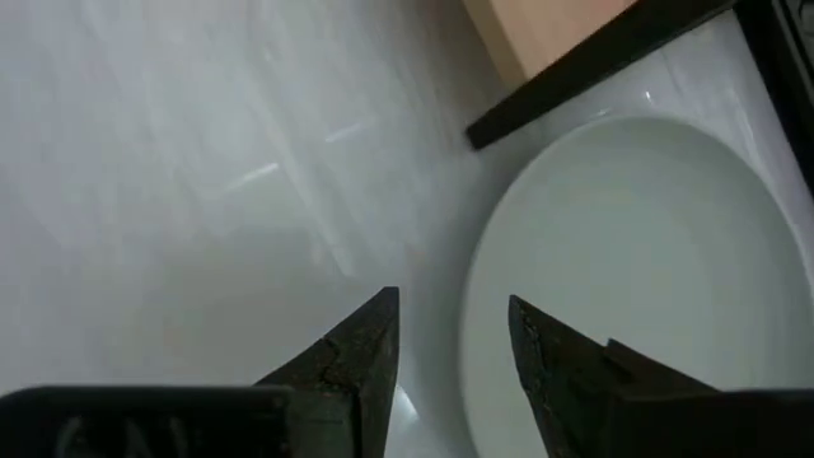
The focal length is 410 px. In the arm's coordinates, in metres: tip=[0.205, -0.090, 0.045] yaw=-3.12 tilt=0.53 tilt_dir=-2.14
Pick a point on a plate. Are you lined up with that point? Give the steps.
Plate: pixel (637, 241)
Where the gripper would land: (392, 288)
Gap right in the image: about 0.125 m
Gap up in the image: about 0.021 m
Image right, in the arm's axes = (cos(yaw), sin(yaw)) = (cos(-3.12), sin(-3.12)) = (-1.000, -0.022)
Image up, in the arm's axes = (-sin(yaw), cos(yaw)) = (0.022, -1.000)
Move = gap right * image right + gap up * image up = 0.125 * (-1.000, -0.022) + 0.021 * (0.022, -1.000) = (-0.125, -0.024) m
Goal = tip + move = (0.205, -0.090) + (-0.125, -0.024) = (0.080, -0.114) m
Length of the move = sqrt((-0.125)^2 + (-0.024)^2) = 0.127 m
Lined up (within 0.02 m)? 0.127 >= 0.02, so no
